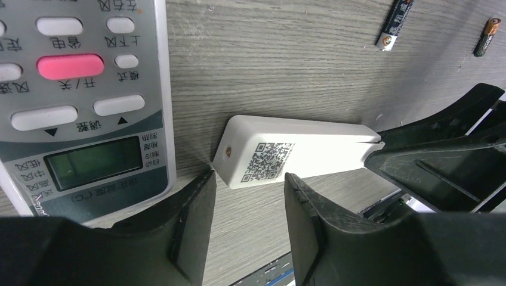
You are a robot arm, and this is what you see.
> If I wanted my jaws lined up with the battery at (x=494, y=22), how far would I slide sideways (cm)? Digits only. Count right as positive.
24.9
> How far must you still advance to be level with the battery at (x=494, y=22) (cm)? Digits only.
17.9
